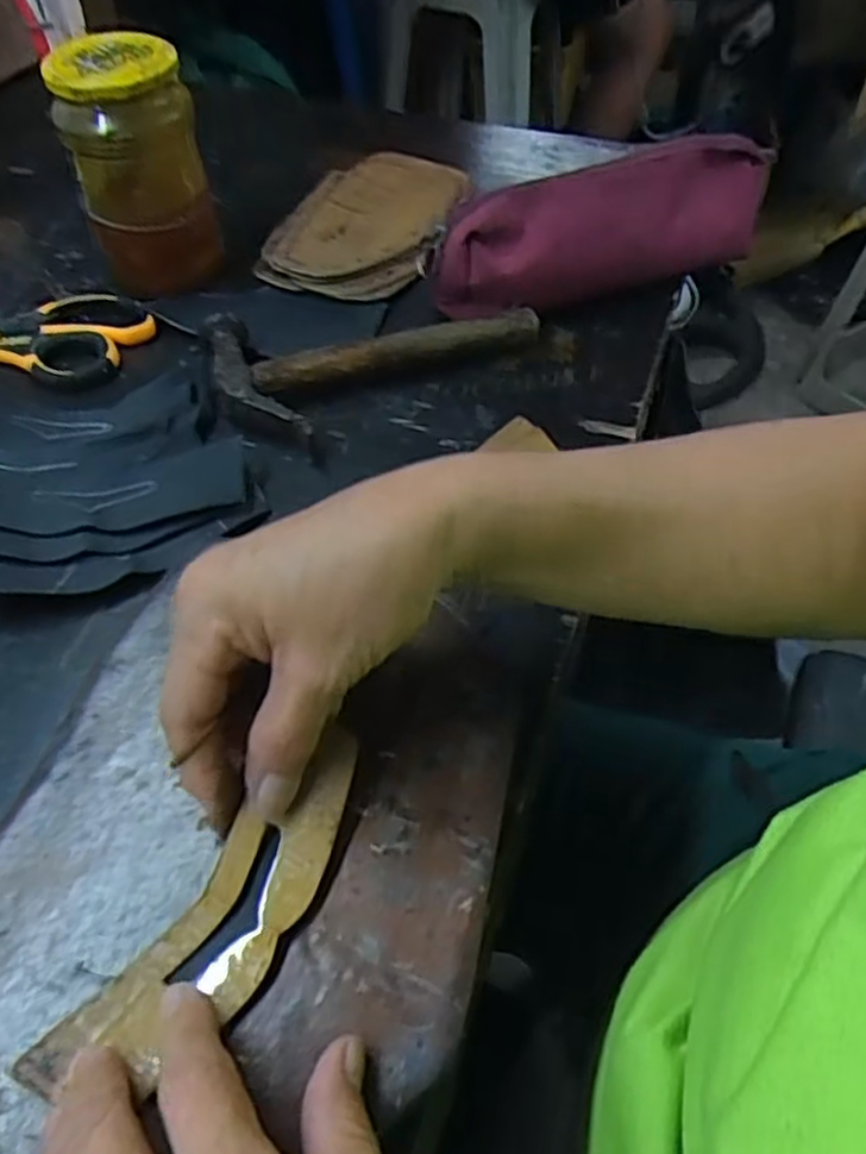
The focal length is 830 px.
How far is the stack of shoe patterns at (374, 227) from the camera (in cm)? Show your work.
Endpoints: (254, 272), (468, 178)
Actual size ≈ 16.2 cm
Size in the image = sqrt((468 - 254)^2 + (272 - 178)^2) = 234 px
Depth = focal length * actual size / size in the image = 830 * 16.2 / 234 = 57.5 cm
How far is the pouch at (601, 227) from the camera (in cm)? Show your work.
Endpoints: (429, 276), (768, 182)
Actual size ≈ 21.7 cm
Size in the image = sqrt((768 - 429)^2 + (276 - 182)^2) = 352 px
Depth = focal length * actual size / size in the image = 830 * 21.7 / 352 = 51.2 cm
